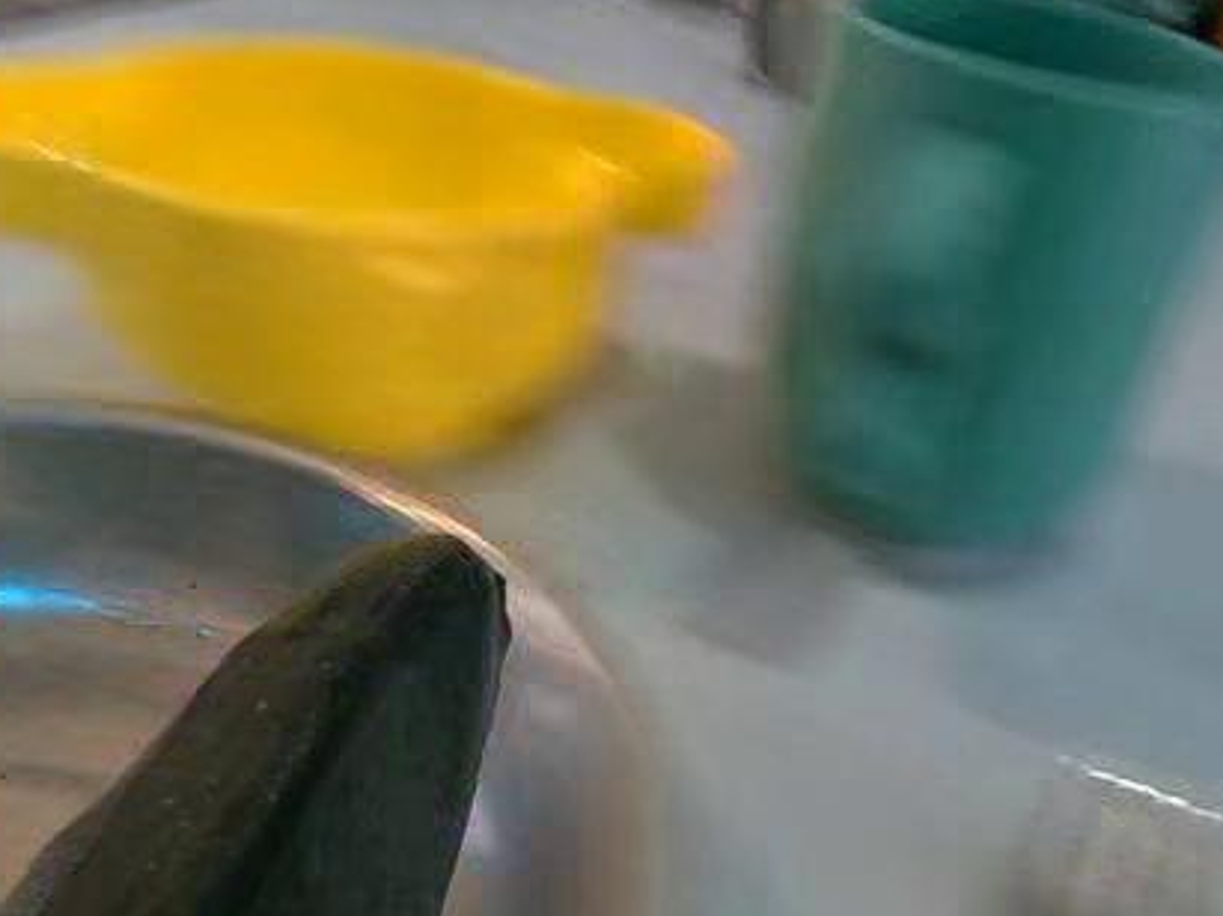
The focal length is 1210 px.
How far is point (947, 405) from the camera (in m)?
0.205
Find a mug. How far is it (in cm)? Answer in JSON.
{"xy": [995, 260], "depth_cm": 18.7}
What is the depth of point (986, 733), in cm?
19.6
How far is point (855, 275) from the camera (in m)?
0.200
